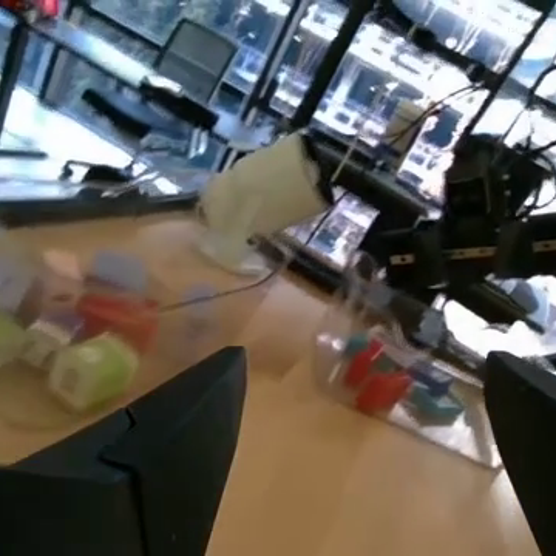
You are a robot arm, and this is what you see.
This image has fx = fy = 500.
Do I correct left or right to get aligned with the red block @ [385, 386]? right
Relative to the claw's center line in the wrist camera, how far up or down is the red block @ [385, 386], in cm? down by 21.5 centimeters
